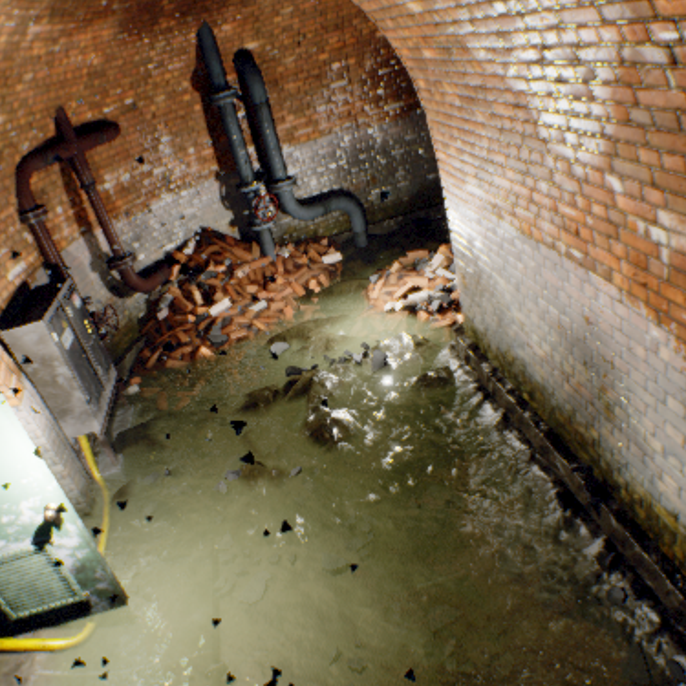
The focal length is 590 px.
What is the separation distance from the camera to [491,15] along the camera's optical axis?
316 cm

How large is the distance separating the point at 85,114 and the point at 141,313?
2757mm

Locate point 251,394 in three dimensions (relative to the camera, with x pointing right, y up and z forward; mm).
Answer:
(-1093, -619, 6854)

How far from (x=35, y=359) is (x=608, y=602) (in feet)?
17.2

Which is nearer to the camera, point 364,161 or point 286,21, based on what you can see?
point 286,21

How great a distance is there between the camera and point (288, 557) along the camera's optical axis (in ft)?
17.1

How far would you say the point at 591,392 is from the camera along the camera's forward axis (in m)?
4.01

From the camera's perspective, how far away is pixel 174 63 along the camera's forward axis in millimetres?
8158

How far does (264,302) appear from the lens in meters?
8.70

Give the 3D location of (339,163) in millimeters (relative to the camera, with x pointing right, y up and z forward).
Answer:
(-86, 3038, 10190)

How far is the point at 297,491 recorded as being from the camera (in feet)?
17.9

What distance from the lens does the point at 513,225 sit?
14.6ft

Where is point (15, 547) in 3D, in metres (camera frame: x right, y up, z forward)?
(-2.37, -1.49, 4.07)

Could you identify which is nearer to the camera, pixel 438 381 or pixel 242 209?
pixel 438 381

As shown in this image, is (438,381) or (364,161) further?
(364,161)

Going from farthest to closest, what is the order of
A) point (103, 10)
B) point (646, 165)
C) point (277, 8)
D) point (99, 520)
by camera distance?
point (277, 8)
point (103, 10)
point (99, 520)
point (646, 165)

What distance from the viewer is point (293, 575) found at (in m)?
5.01

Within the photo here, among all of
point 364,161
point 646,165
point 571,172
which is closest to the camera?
point 646,165

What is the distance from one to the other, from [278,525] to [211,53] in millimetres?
6399

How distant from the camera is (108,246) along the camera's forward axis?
8.09 meters

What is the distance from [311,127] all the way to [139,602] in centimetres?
769

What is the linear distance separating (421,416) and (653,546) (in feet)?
8.88

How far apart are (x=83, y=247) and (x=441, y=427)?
16.9 ft
